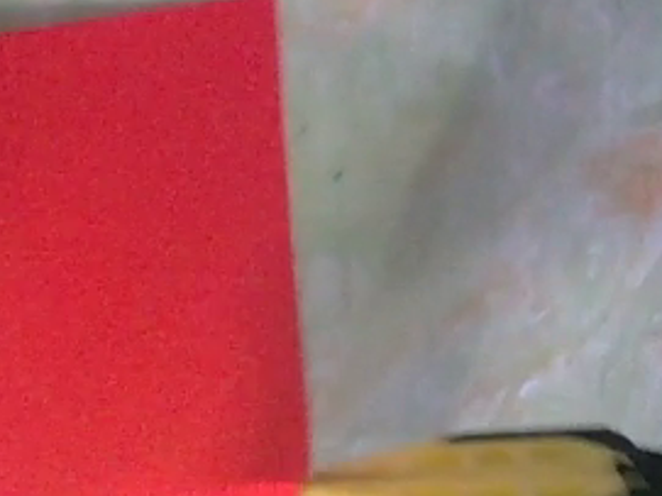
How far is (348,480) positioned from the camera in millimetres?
191

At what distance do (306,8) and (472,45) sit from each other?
2.77 inches

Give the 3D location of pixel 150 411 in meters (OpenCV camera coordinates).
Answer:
(-0.035, 0.031, 0.181)

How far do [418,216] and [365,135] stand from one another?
3.3 centimetres

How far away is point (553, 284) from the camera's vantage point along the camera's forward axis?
324 mm

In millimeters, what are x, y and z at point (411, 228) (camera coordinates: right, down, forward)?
(20, -5, 247)

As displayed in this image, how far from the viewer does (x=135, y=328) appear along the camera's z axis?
0.573ft

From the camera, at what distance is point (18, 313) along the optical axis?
15.3 centimetres

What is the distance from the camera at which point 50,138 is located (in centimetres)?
15.4

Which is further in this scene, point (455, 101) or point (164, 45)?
point (455, 101)

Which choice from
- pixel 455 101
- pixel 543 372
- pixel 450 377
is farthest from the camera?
pixel 543 372

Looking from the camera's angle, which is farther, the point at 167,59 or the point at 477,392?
the point at 477,392

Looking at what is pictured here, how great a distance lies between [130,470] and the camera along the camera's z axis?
17.9 centimetres

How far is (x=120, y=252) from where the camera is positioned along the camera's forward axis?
6.67 inches

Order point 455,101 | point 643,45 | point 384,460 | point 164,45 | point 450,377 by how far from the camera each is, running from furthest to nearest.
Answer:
point 643,45
point 450,377
point 455,101
point 384,460
point 164,45

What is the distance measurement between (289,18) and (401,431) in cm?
11.7

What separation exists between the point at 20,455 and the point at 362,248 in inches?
3.99

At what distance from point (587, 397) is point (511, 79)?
0.141 m

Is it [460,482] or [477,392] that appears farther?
[477,392]

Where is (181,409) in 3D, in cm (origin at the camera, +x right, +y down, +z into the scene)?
(-3.0, 3.2, 18.8)

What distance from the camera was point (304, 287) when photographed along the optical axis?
21.5 cm

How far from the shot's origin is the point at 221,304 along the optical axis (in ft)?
0.634

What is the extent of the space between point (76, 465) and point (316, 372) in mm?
70
